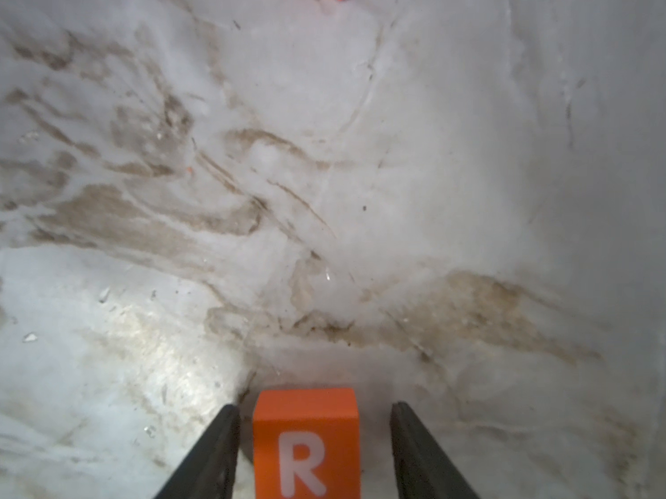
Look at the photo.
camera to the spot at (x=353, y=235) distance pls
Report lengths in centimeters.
9.6 centimeters
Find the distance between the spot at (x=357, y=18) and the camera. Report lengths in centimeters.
9.2 centimeters
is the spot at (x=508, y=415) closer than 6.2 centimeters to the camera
no
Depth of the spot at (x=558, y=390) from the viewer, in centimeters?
10.3 centimeters
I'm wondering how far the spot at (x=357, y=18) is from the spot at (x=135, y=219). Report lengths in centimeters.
9.1 centimeters
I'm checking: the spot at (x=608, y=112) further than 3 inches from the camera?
yes
